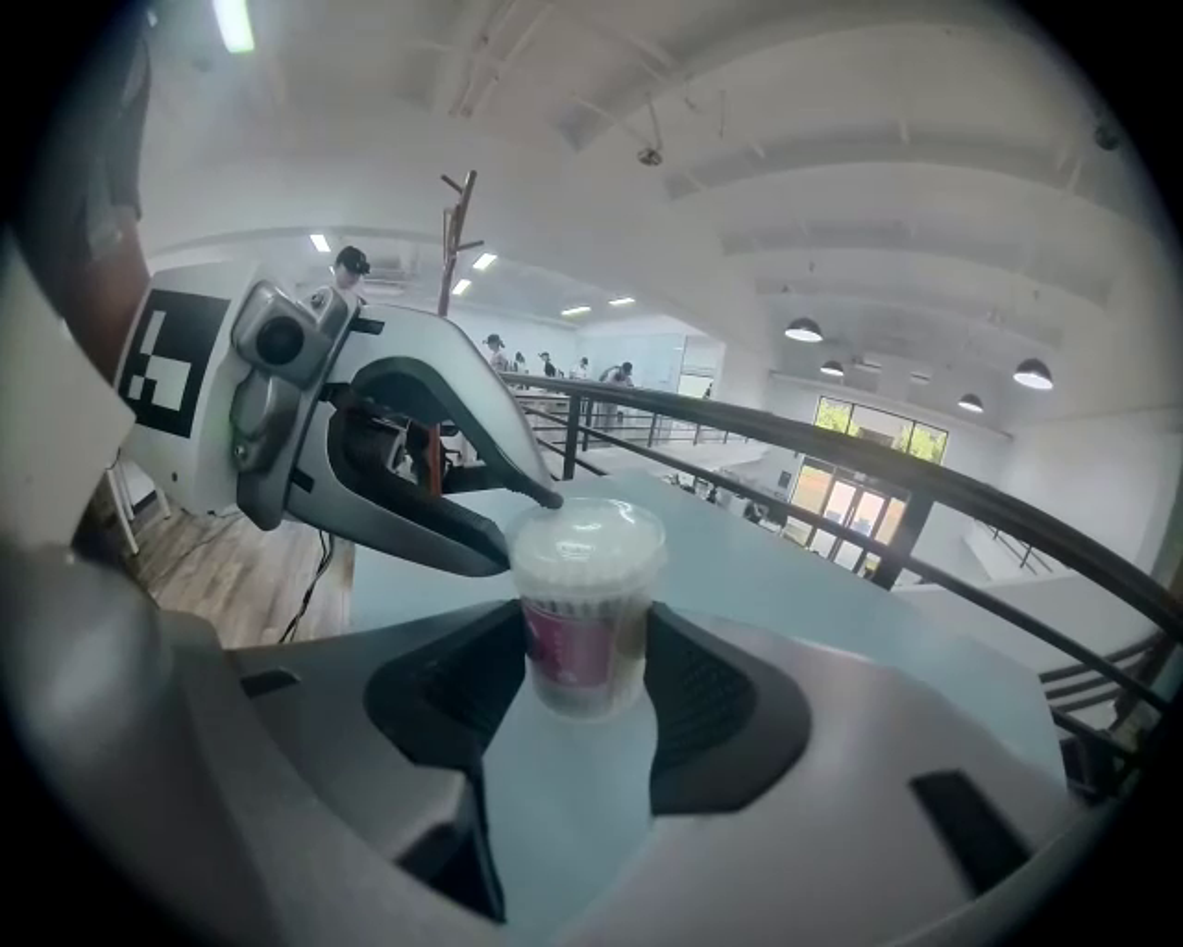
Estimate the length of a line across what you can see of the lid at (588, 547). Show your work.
Real size ~ 5.2 cm
Edges: (511, 547), (662, 547)
Apparent size = 662 - 511 = 151 px
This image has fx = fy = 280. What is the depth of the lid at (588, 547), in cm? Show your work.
Distance = focal length * real size / apparent size = 280 * 5.2 / 151 = 9.6 cm
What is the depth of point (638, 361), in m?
5.43
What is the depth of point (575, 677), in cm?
8.5
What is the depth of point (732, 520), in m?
0.66
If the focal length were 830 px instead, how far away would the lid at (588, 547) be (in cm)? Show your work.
Distance = focal length * real size / apparent size = 830 * 5.2 / 151 = 28.6 cm
